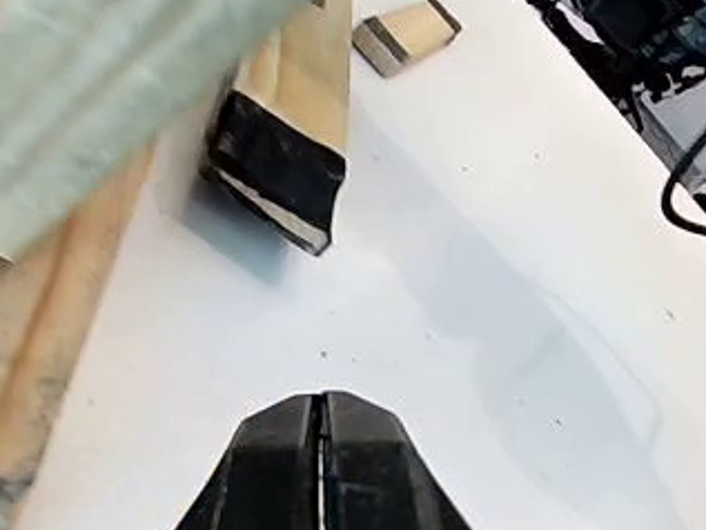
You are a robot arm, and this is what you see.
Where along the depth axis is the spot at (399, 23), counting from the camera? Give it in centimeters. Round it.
39 cm.

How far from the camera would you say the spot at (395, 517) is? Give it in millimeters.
64 mm.

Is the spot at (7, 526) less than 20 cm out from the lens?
Yes.

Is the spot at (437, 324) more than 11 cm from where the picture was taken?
Yes.

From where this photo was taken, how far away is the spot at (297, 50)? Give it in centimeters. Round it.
27 cm.

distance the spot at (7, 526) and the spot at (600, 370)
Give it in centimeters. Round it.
26 cm.

